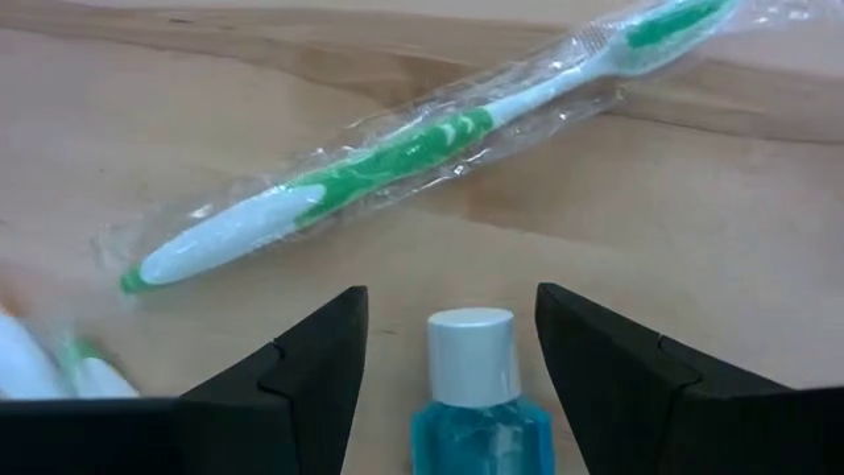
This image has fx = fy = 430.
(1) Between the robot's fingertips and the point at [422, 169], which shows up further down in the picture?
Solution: the robot's fingertips
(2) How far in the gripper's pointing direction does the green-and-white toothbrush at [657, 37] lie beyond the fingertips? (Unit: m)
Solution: 0.018 m
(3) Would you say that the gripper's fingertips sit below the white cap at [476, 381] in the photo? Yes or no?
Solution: no
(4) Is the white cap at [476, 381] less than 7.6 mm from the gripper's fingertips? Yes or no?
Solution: no
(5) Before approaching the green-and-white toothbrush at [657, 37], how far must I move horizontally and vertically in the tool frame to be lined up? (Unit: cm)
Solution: right: 4.7 cm; up: 6.4 cm
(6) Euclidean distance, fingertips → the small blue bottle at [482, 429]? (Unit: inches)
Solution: 1.2 in
